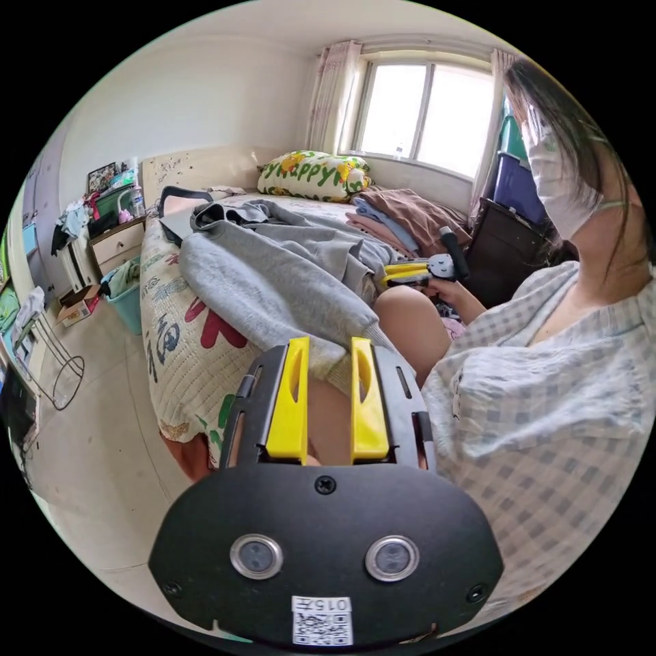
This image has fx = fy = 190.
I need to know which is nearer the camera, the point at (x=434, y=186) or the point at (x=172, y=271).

The point at (x=172, y=271).

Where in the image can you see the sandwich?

I don't see the sandwich anywhere in the frame.

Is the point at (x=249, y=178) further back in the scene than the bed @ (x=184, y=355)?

Yes.

